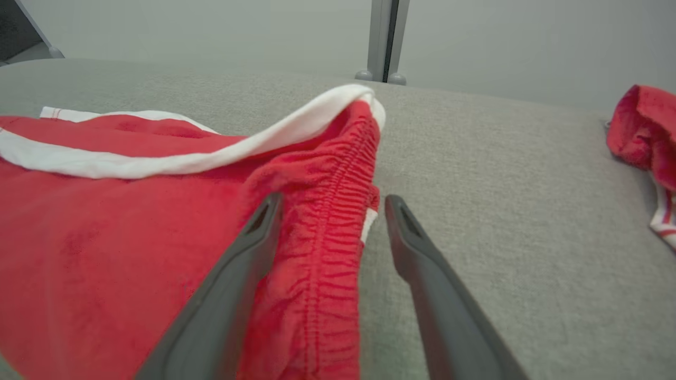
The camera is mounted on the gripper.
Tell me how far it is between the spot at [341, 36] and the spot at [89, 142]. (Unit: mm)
approx. 469 mm

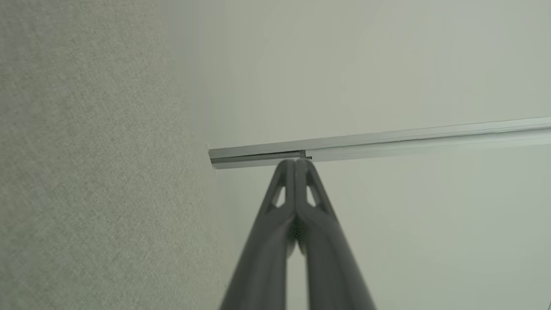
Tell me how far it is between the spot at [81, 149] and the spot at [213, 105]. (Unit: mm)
approx. 531 mm

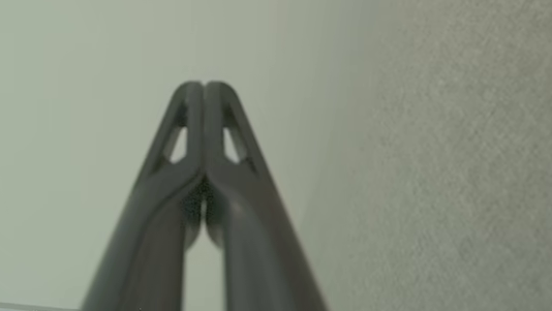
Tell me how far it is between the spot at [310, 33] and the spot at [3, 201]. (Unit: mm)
approx. 688 mm

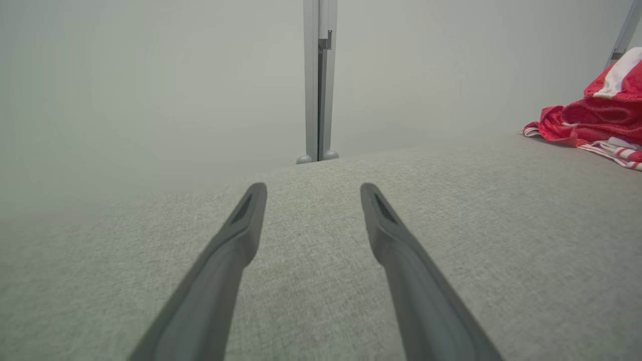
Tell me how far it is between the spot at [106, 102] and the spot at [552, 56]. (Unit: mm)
approx. 1122 mm

